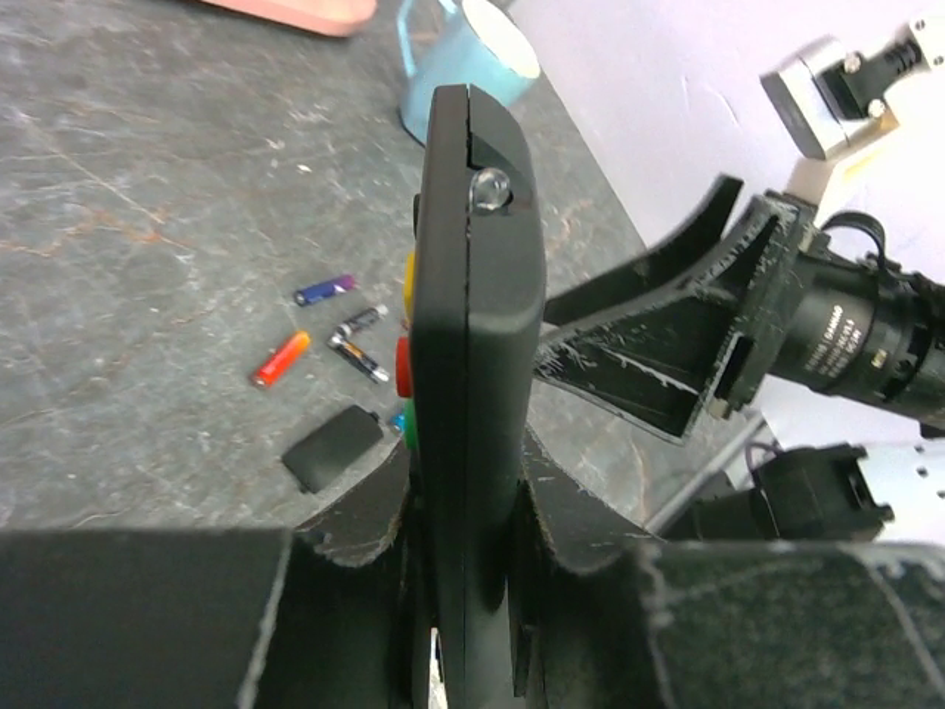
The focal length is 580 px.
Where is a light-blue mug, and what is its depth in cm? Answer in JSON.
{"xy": [480, 50], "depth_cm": 44.3}
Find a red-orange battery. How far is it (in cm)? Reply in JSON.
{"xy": [267, 375], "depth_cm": 31.0}
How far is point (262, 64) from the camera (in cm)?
43.3
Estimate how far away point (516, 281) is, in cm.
5.8
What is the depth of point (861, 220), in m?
0.242
